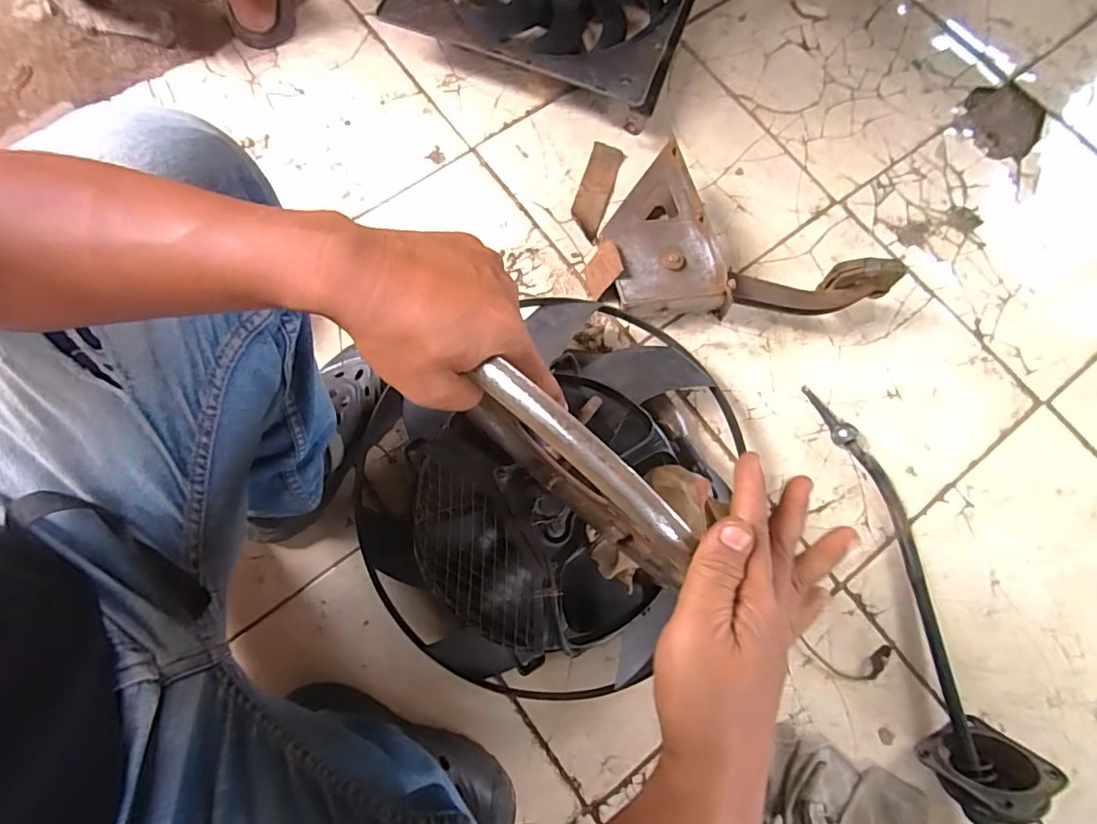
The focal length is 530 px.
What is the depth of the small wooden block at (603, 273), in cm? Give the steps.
Endpoints: (618, 248), (585, 288)
Real size ~ 7.4 cm
Size in the image = sqrt((618 - 585)**2 + (288 - 248)**2) = 52 px
Distance from the camera = focal length * real size / size in the image = 530 * 7.4 / 52 = 75.4 cm
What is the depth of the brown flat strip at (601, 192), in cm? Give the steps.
Endpoints: (618, 148), (586, 239)
Real size ~ 14.6 cm
Size in the image = sqrt((618 - 586)**2 + (239 - 148)**2) = 96 px
Distance from the camera = focal length * real size / size in the image = 530 * 14.6 / 96 = 80.6 cm
